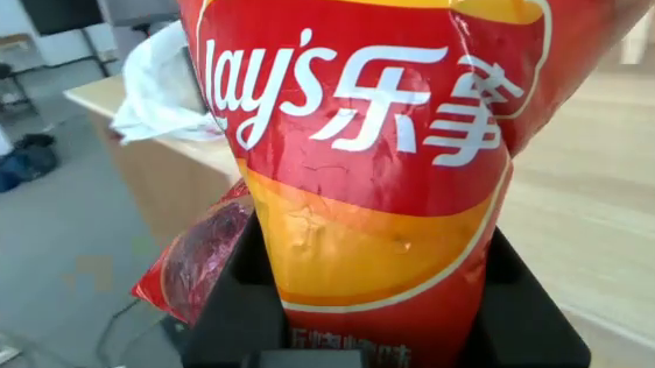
Comparing pixel (555,248) with pixel (653,156), the nearer to the camera is pixel (555,248).
Relative to pixel (618,161), pixel (132,75) is further back by 10.3 in.
A straight line from pixel (555,248) to pixel (631,101) would be 9.9 in long.
